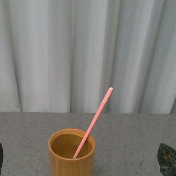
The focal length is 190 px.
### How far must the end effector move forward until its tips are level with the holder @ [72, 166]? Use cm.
Only counting the approach direction, the holder @ [72, 166] is forward of the fingertip plane by 14 centimetres.

